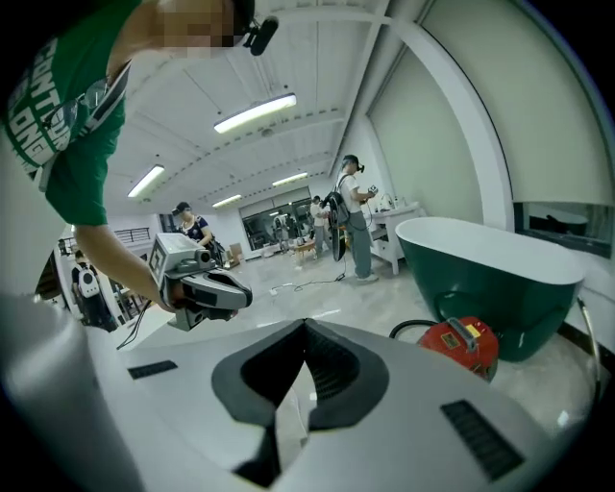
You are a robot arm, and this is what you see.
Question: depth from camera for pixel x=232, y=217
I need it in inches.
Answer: I'd estimate 184.2 inches.

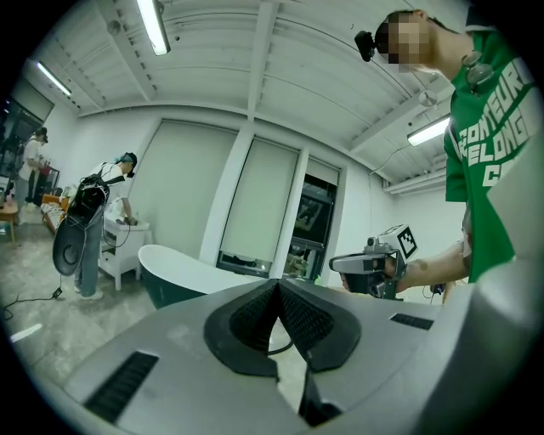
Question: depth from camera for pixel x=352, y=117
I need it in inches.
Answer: I'd estimate 53.8 inches.

